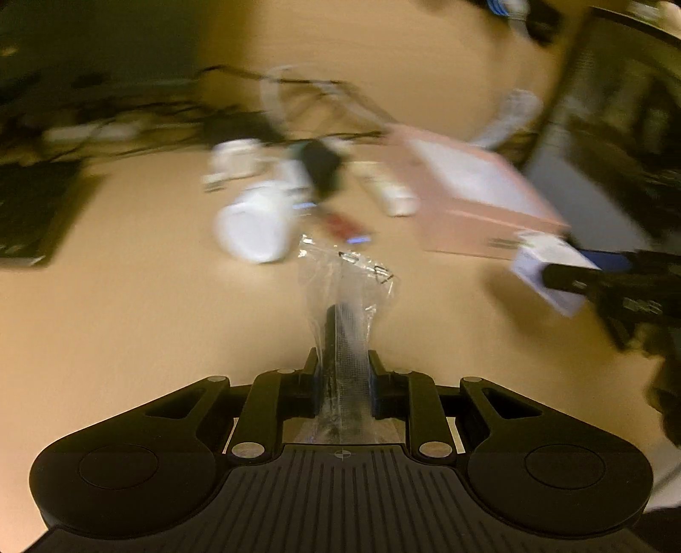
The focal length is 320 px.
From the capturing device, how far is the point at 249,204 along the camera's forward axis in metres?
0.218

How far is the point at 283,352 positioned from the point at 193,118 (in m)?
0.398

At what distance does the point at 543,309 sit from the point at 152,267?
0.402 metres

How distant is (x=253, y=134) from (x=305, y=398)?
39.2 centimetres

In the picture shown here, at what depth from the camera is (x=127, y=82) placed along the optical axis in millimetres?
234

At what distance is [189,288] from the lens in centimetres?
21.9

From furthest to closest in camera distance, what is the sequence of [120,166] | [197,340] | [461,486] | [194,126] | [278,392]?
[194,126]
[120,166]
[197,340]
[278,392]
[461,486]

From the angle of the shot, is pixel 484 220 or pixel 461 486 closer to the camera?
pixel 461 486

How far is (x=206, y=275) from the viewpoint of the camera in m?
0.232

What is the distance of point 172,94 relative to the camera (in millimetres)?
260

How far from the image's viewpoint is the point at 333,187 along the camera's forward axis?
362 mm

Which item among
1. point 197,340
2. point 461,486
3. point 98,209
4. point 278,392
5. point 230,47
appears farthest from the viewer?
point 230,47

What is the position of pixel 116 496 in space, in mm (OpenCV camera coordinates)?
(-42, 40, 37)

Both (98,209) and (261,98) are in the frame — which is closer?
(98,209)

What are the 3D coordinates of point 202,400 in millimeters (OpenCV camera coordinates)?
(-38, 33, 76)

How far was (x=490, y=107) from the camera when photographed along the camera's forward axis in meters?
0.469

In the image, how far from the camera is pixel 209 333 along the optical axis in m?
0.200

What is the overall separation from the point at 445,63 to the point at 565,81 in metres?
0.213

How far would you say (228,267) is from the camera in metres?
0.243

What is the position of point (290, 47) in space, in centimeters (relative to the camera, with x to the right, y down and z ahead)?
(-7.4, -33.6, 36.5)

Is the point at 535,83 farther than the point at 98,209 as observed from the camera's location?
Yes

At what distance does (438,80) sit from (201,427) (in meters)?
0.549

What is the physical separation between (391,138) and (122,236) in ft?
1.153
